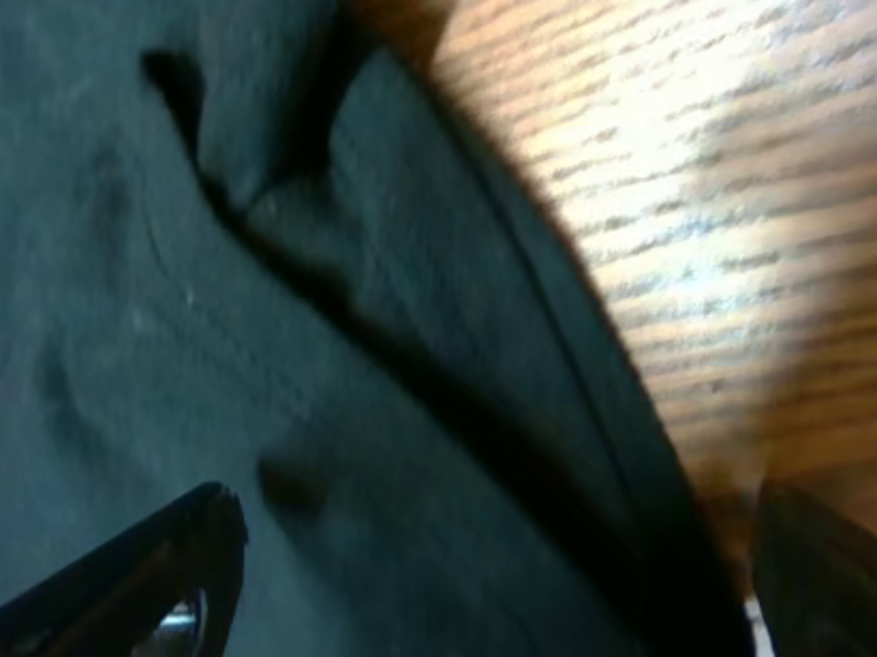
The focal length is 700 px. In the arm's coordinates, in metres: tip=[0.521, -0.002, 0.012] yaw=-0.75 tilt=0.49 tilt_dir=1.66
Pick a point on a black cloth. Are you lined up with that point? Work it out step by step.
Black cloth: at (242, 292)
Going straight down, the gripper lands at: (525, 487)
Error right in the image ≈ -0.051 m
Error up in the image ≈ 0.028 m
Image right, in the arm's axes = (cos(yaw), sin(yaw)) = (cos(-0.75), sin(-0.75)) = (0.732, -0.682)
Image up, in the arm's axes = (-sin(yaw), cos(yaw)) = (0.682, 0.732)
Move = error right × image right + error up × image up = -0.051 × (0.732, -0.682) + 0.028 × (0.682, 0.732) = (-0.018, 0.055) m
New position = tip + move = (0.521, -0.002) + (-0.018, 0.055) = (0.503, 0.053) m
Length of the move = √((-0.018)² + 0.055²) = 0.058 m
Lined up (within 0.02 m)? 0.058 ≥ 0.02, so no
